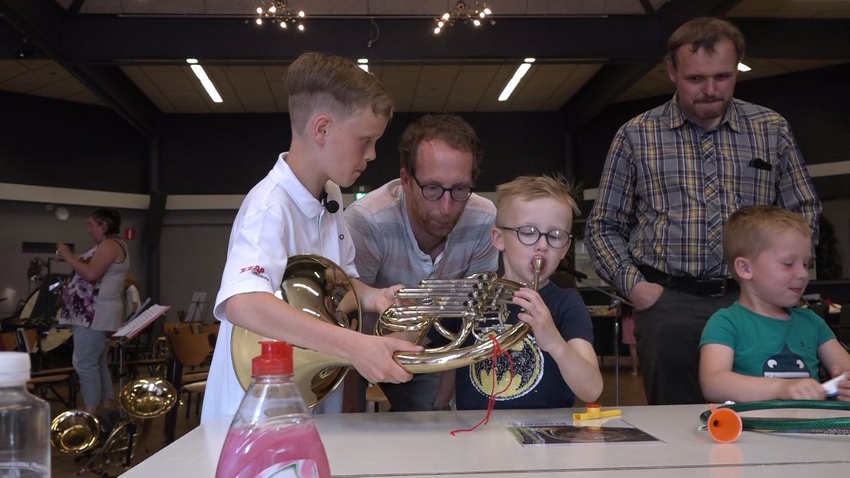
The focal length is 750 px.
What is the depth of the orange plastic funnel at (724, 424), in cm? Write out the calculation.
Endpoints: (724, 407), (724, 443)
Physical size ≈ 6.3 cm
Apparent size = 443 − 407 = 36 px
Depth = focal length × physical size / apparent size = 750 × 6.3 / 36 = 131.2 cm
